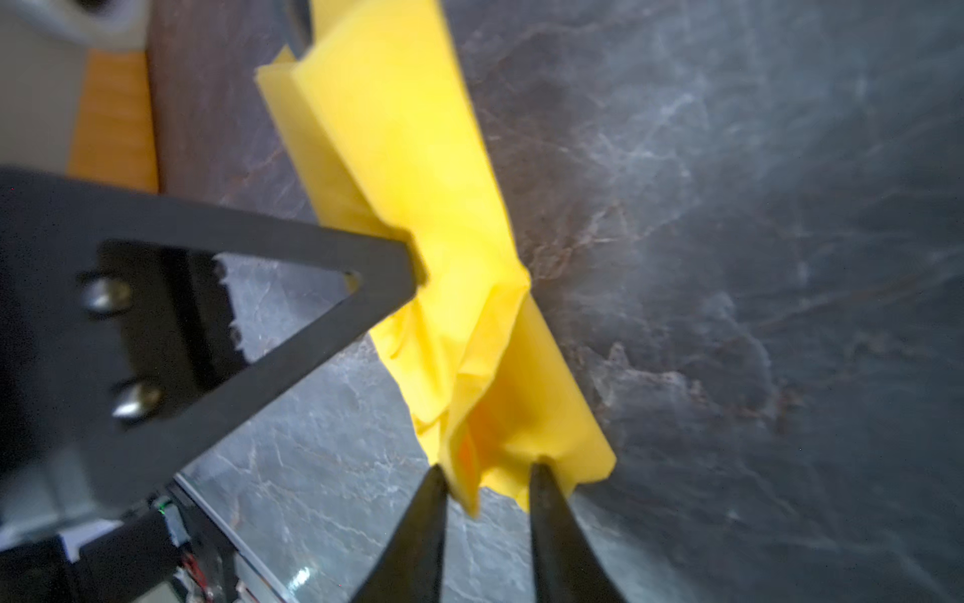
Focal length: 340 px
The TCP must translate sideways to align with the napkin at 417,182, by 1.8 cm to the left.
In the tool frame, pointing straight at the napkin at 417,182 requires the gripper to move up.
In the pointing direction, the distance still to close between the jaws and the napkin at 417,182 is 3.6 cm.
